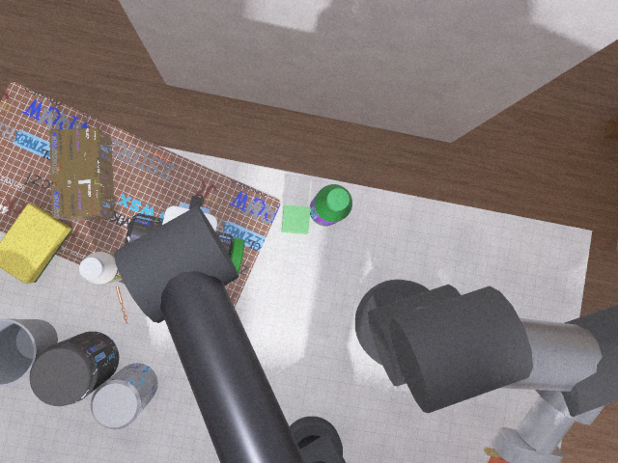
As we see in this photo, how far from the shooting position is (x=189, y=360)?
0.390 m

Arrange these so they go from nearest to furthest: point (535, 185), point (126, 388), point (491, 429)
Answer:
point (126, 388), point (491, 429), point (535, 185)

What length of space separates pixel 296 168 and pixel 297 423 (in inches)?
41.62

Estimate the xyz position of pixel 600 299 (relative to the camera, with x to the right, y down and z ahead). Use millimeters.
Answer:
(1009, 236, 1800)

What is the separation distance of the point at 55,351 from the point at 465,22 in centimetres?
88.9

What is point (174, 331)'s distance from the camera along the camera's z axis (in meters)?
0.404

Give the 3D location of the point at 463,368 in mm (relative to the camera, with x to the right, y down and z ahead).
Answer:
(158, 140, 530)

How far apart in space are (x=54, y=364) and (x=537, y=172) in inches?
64.44

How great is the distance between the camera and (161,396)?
81.7cm

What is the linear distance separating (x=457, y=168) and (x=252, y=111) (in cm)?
72.3

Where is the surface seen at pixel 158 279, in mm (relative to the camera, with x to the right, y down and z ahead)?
(-119, 38, 412)

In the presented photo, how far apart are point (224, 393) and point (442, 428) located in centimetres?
59.4

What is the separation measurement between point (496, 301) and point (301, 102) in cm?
120.8

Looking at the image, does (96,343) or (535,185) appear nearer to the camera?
(96,343)

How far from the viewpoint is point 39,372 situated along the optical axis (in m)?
0.679

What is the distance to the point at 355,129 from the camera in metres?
1.758

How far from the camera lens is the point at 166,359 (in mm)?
821

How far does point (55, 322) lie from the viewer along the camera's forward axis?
810mm

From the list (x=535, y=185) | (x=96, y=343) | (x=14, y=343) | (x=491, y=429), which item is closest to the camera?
(x=96, y=343)

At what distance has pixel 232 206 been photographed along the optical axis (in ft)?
2.758

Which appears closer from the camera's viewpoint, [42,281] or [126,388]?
[126,388]

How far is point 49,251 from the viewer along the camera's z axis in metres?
0.784

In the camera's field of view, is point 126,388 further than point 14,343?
No
